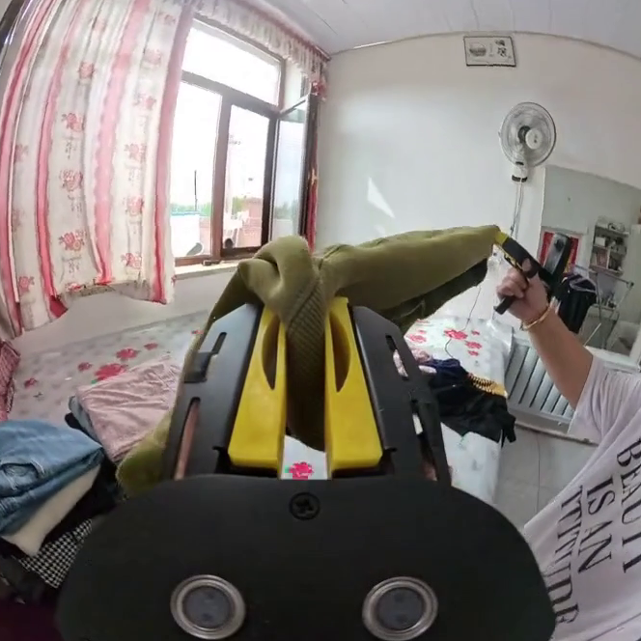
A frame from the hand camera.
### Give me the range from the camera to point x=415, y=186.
90.6 in

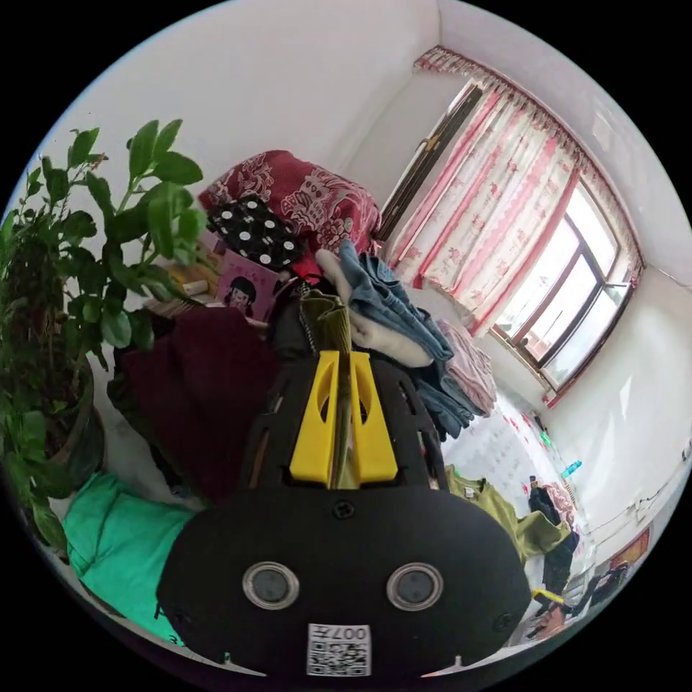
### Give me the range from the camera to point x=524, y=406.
74.9 in

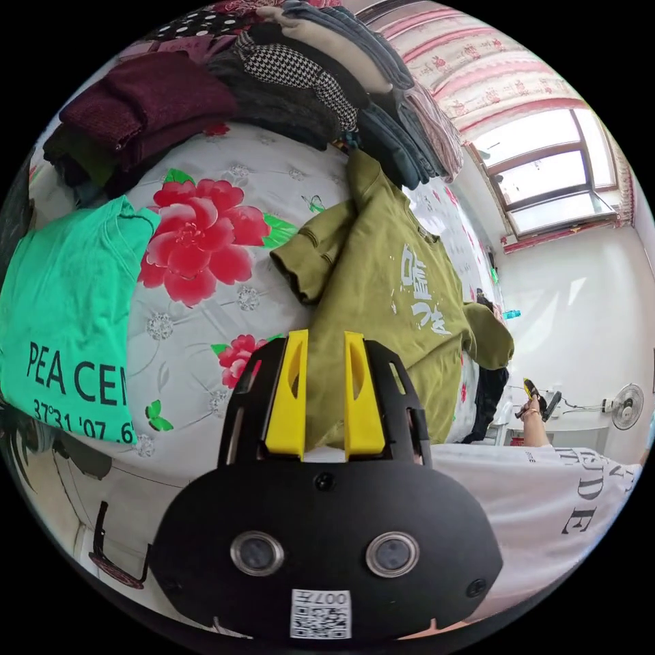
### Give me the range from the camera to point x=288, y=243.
11.8 in

